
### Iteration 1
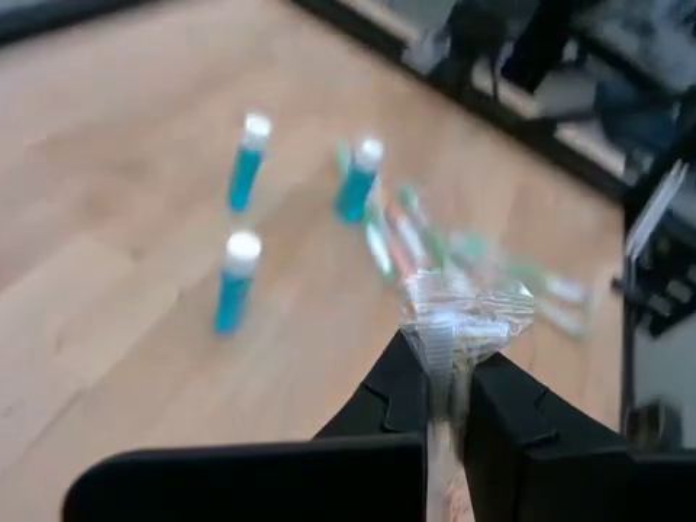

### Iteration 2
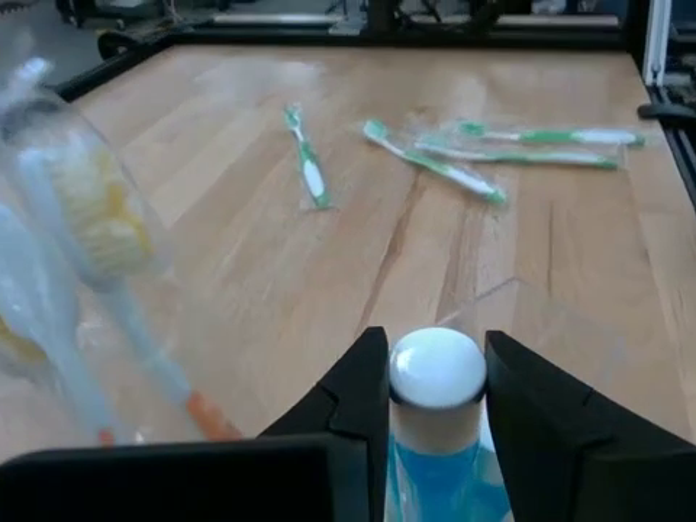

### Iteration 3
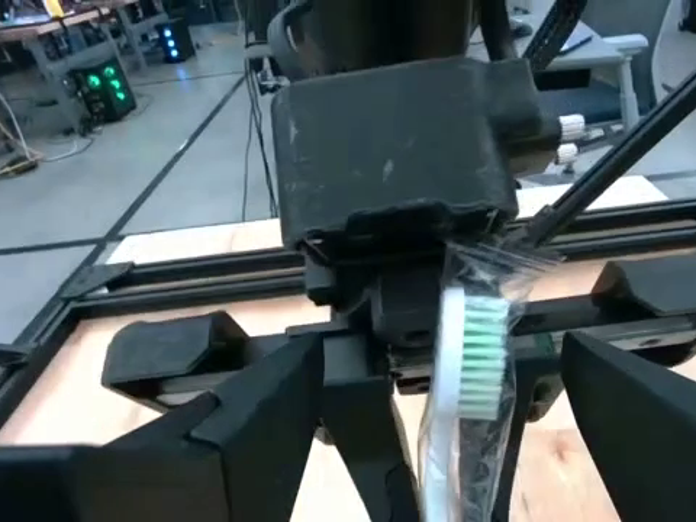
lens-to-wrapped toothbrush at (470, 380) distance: 0.11 meters
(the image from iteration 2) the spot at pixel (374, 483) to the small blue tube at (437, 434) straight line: 0.04 meters
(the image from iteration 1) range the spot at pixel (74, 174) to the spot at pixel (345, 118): 0.32 meters
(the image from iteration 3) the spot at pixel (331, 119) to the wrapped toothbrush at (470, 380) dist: 0.07 meters
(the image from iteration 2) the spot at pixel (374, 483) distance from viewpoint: 0.06 meters
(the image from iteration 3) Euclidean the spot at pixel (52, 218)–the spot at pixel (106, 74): 2.06 meters
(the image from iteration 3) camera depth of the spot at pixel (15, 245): 2.68 meters
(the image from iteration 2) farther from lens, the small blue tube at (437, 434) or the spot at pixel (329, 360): The spot at pixel (329, 360)
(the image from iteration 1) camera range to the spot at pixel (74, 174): 0.43 meters
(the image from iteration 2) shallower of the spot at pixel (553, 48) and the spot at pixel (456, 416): The spot at pixel (456, 416)
